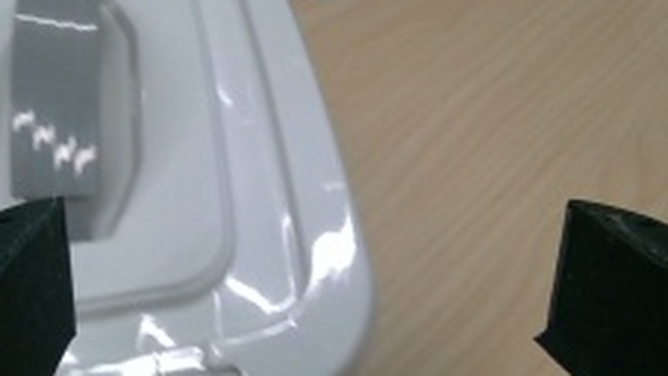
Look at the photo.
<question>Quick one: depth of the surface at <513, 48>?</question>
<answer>About 17.7 inches.</answer>
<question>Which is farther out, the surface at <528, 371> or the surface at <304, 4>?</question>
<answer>Farther: the surface at <304, 4></answer>
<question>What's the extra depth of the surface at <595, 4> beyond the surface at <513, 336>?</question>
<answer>by 6.9 inches</answer>
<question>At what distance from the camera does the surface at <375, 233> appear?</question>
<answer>Close to 13.6 inches.</answer>
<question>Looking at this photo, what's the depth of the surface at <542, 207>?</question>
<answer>About 14.2 inches.</answer>
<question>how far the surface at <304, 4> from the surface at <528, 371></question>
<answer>~12.3 inches</answer>
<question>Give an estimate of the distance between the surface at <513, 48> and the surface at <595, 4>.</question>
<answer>About 3.2 inches apart.</answer>
